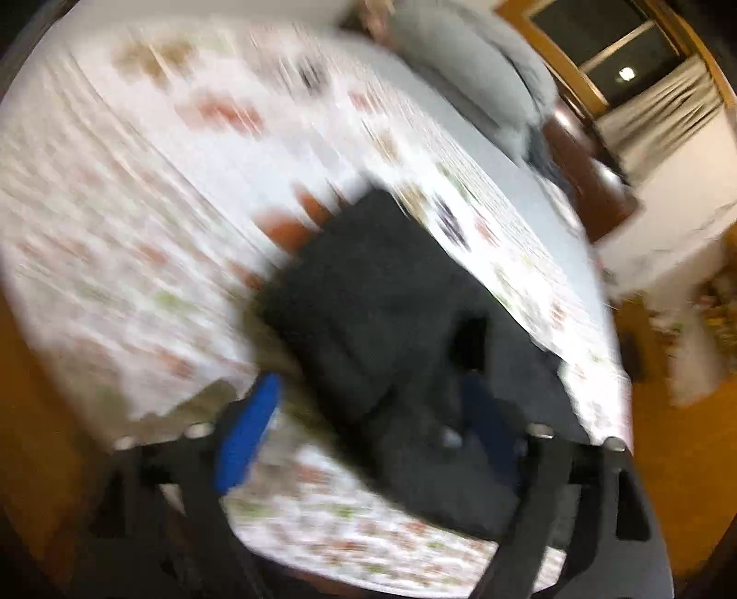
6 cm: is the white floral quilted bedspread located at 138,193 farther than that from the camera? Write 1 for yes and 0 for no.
1
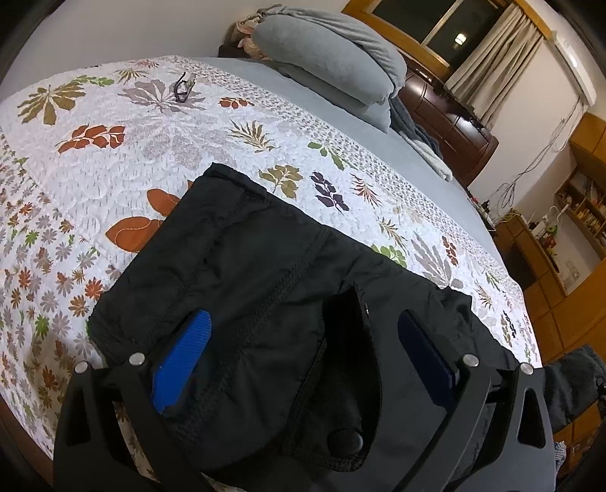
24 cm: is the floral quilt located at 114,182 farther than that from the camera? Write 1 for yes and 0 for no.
0
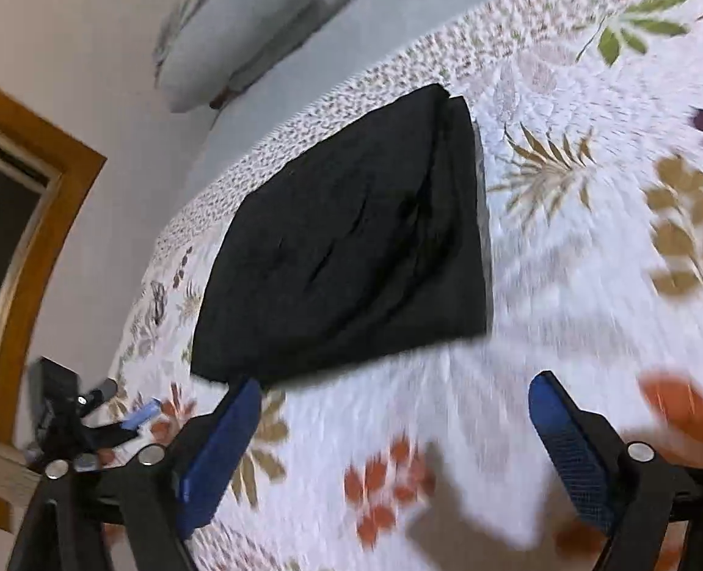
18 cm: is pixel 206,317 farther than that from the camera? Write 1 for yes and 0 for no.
1
